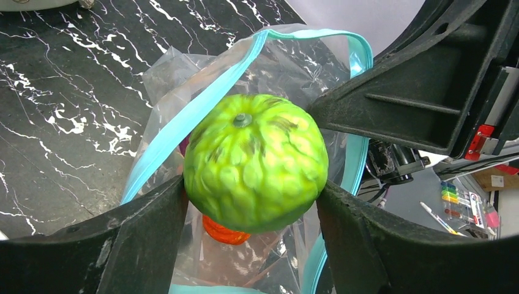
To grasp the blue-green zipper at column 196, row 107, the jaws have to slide left.
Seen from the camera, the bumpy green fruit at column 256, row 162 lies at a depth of 11 centimetres.
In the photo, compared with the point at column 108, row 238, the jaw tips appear higher.
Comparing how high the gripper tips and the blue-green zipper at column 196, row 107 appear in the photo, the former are lower.
